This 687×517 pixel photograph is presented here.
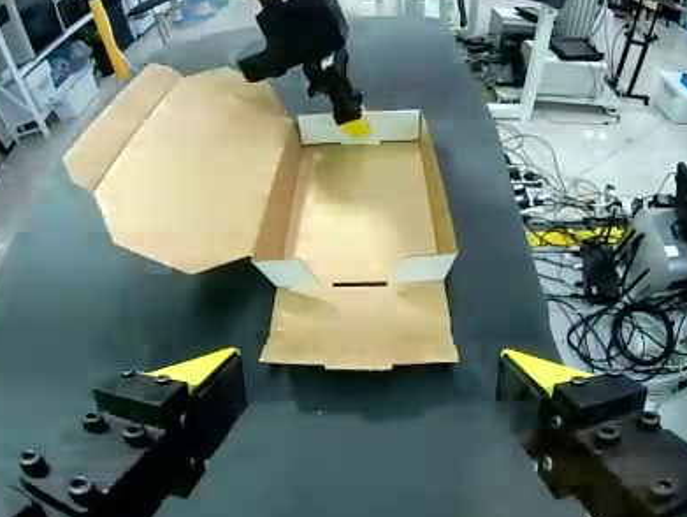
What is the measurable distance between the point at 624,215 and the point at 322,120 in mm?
1333

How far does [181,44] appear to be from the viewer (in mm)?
684

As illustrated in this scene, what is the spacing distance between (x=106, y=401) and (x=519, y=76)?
2.028 meters

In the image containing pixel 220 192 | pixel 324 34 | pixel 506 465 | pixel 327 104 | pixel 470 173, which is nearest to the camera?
pixel 506 465

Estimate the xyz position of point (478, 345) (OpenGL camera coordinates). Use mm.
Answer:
(101, -68, -264)

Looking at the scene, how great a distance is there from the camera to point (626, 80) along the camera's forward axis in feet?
5.558

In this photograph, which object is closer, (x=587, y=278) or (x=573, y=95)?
(x=587, y=278)

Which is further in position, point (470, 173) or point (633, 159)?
point (633, 159)

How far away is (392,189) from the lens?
36.0 centimetres

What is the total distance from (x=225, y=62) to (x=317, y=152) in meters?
0.350

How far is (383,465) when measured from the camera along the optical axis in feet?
0.738

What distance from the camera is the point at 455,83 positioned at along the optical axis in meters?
0.469

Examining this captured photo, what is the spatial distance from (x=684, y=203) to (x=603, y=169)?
0.730 meters

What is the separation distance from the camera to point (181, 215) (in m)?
0.269

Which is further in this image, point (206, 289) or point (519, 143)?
point (519, 143)

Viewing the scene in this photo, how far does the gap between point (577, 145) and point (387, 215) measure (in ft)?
5.288

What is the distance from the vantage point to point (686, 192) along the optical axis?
681mm

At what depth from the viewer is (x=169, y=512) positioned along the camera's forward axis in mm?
210

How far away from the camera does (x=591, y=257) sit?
3.226 feet

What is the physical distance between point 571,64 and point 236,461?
6.351ft

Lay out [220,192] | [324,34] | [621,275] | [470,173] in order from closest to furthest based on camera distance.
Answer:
[324,34]
[220,192]
[470,173]
[621,275]

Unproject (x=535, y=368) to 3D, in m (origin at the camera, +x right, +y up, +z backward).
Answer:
(0.053, -0.032, -0.092)

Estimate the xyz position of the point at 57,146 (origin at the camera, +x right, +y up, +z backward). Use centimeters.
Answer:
(-209.5, 72.9, -200.3)
